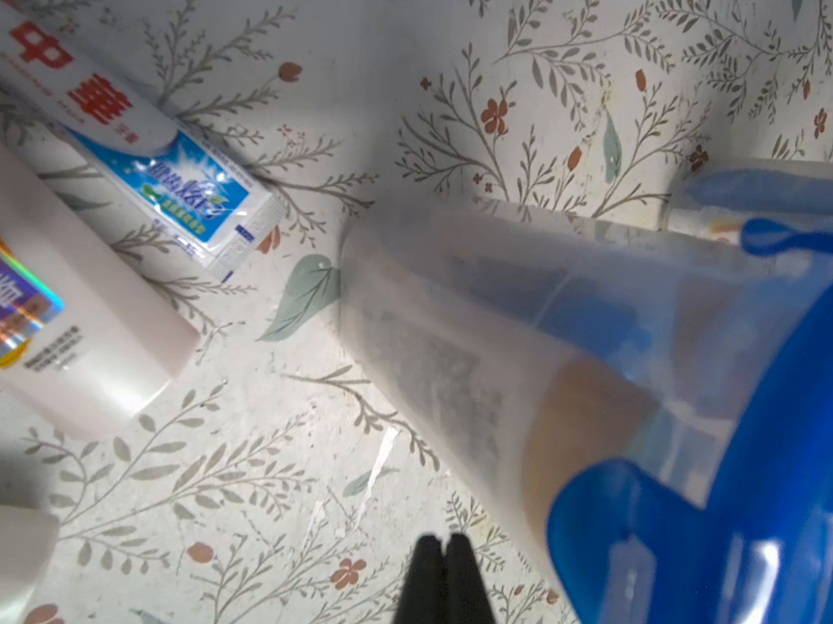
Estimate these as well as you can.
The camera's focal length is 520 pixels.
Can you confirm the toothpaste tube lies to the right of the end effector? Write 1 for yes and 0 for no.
0

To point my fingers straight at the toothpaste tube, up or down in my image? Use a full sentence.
For pointing at the toothpaste tube, the required shift in the wrist image is up.

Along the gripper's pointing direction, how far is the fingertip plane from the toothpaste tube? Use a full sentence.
The remaining forward travel before the fingers are even with the toothpaste tube is 0.078 meters.

